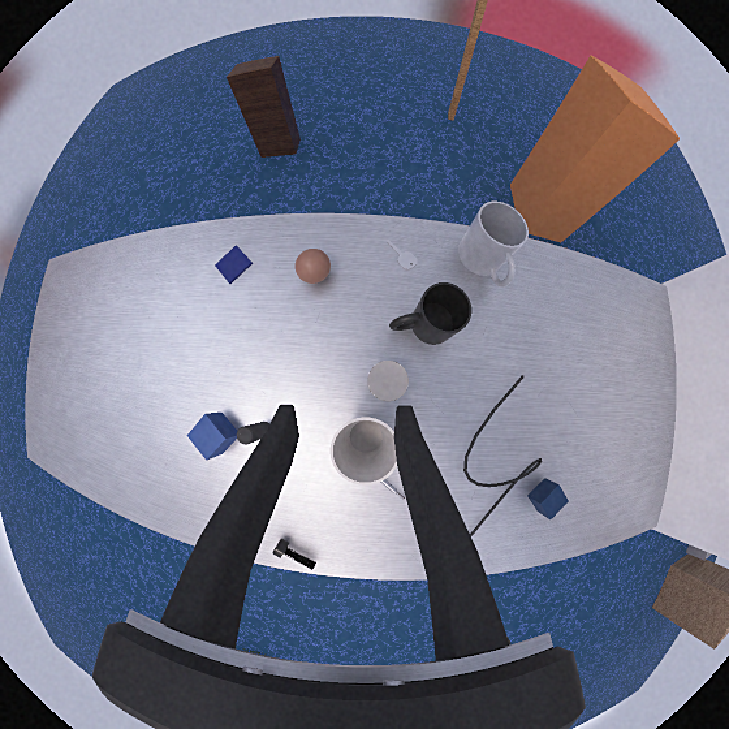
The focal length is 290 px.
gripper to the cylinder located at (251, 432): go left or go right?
left
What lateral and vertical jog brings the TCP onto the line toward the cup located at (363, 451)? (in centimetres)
0.9 to the right; 19.8 down
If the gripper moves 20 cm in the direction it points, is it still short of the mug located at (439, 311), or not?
Yes
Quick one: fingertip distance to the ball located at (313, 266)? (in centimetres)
28.5
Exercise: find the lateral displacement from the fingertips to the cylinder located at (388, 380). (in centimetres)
3.9 to the right
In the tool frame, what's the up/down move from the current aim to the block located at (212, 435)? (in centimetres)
15.7 down
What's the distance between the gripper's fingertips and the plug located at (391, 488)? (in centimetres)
28.0
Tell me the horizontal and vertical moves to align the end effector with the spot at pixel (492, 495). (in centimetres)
20.7 to the right; 26.6 down
